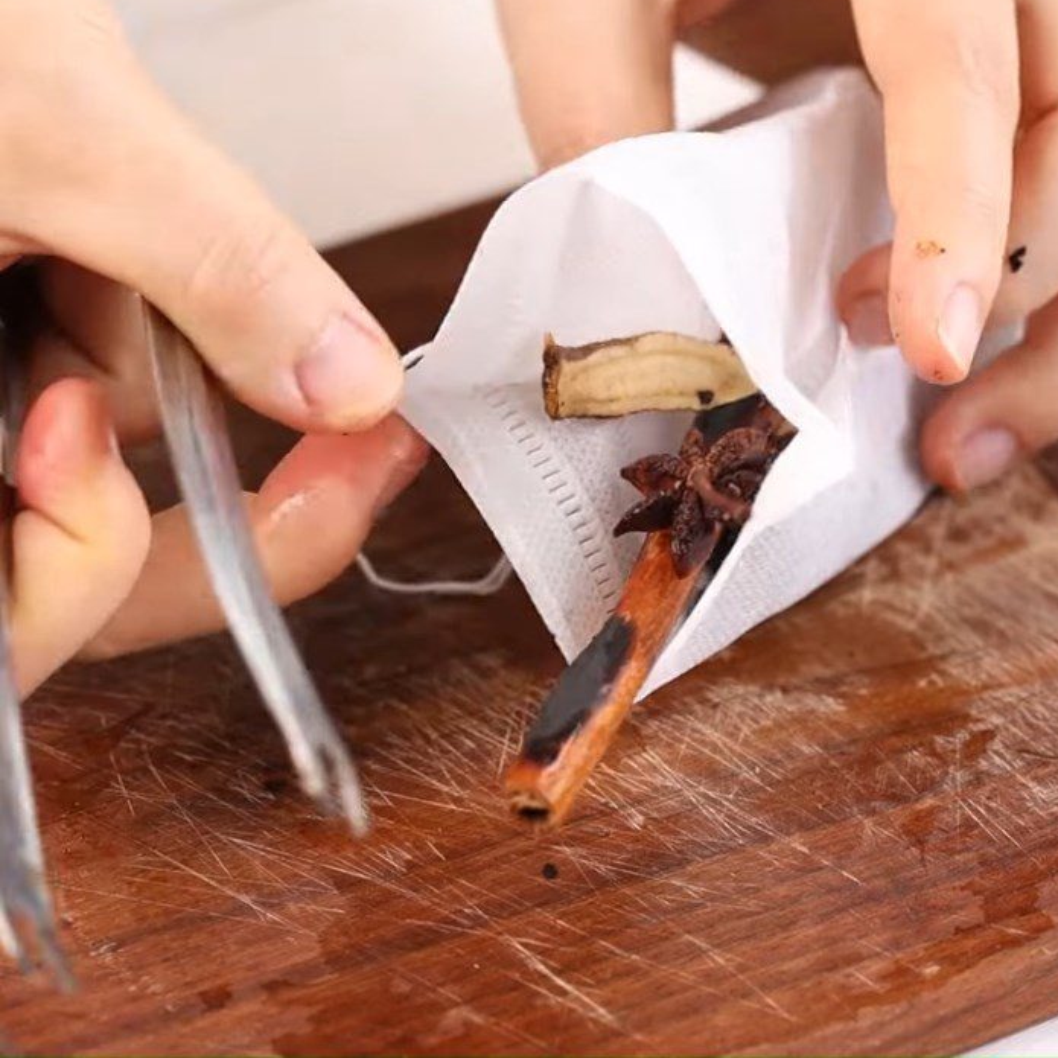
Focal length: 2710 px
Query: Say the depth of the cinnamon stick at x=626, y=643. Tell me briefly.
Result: The cinnamon stick at x=626, y=643 sits about 337 mm away.
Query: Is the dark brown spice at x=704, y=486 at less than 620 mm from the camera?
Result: yes
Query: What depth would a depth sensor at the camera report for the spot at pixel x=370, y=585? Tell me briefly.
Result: It's roughly 385 mm from the lens.
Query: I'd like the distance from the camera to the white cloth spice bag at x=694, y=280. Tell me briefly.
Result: I'd say 343 mm.
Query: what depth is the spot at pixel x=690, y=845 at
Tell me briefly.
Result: 341 mm or so.
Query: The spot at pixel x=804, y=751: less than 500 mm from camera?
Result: yes
